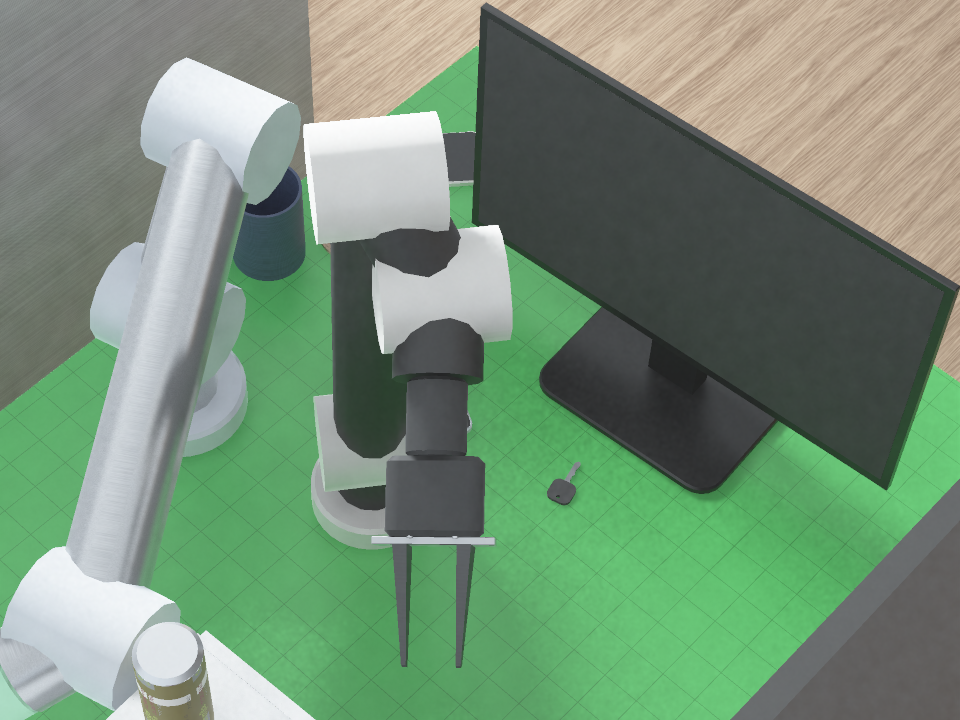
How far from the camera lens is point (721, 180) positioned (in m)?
1.88

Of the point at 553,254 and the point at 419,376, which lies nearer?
the point at 419,376

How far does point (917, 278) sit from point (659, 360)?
0.41m

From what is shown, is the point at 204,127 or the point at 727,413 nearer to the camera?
the point at 204,127

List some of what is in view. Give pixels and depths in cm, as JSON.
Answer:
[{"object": "monitor", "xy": [695, 276], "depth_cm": 199.7}]

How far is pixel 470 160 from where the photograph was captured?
2.33m

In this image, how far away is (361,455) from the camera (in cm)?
194.9

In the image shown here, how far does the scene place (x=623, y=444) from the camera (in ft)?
6.96

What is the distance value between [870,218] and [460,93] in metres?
1.16

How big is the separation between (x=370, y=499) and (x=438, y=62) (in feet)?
5.33

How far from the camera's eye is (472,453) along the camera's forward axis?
211.7 cm

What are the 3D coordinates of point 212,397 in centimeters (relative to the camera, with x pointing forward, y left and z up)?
(210.3, 26.3, -3.7)

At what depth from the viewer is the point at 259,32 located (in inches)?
103.49

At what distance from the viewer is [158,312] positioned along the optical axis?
1.84 m

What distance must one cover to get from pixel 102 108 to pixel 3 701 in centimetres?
93.0

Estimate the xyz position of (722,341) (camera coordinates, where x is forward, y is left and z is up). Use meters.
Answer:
(2.038, -0.231, 0.018)

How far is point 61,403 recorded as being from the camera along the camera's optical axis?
213.7 cm

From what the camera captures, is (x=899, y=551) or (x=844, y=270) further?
(x=844, y=270)
